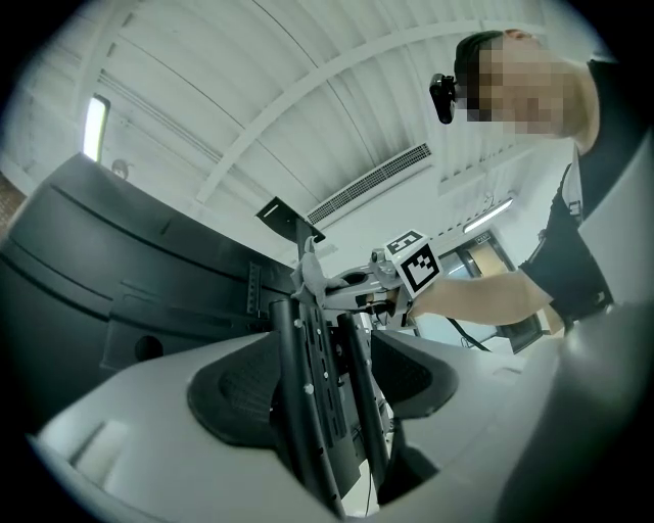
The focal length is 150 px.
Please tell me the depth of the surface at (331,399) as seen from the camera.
24.2 centimetres.
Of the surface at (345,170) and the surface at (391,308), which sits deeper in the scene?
The surface at (345,170).
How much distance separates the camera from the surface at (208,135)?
89.2 centimetres.
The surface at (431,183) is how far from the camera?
137.5 centimetres.
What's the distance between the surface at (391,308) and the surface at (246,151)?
158.8 centimetres.
